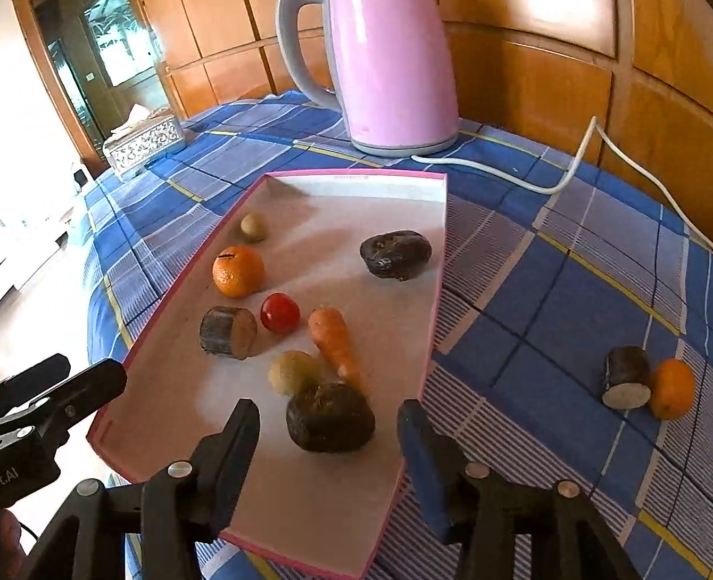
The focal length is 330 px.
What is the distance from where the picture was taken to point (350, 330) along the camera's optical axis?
20.9 centimetres

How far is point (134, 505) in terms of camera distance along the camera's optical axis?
0.054m

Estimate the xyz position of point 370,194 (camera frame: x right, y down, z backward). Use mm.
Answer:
(14, -91, -305)

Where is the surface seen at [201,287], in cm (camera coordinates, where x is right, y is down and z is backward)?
(-12.7, -0.4, -24.9)

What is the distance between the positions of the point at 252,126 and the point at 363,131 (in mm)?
316

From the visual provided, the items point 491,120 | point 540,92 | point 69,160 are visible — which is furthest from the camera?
point 69,160

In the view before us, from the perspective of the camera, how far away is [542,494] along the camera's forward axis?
65mm

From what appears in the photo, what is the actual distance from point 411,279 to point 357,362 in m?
0.075

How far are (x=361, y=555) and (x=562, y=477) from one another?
11.6 cm

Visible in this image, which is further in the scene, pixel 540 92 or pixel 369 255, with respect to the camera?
pixel 540 92

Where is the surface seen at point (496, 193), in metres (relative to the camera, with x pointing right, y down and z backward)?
(0.139, -0.096, -0.293)

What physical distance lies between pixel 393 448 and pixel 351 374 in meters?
0.047

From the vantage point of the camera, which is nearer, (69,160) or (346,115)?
(346,115)

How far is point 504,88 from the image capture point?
0.375 metres

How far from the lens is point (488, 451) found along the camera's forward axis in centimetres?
15.0

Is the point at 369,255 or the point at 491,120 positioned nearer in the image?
the point at 369,255

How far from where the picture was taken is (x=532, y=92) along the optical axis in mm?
348

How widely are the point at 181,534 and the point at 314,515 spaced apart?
0.357ft

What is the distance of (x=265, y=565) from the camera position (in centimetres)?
11.8

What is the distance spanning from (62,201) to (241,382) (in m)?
2.600

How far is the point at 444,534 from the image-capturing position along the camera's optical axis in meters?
0.059

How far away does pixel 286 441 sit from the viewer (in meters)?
0.163

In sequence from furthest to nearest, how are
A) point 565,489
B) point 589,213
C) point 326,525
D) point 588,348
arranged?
point 589,213
point 588,348
point 326,525
point 565,489
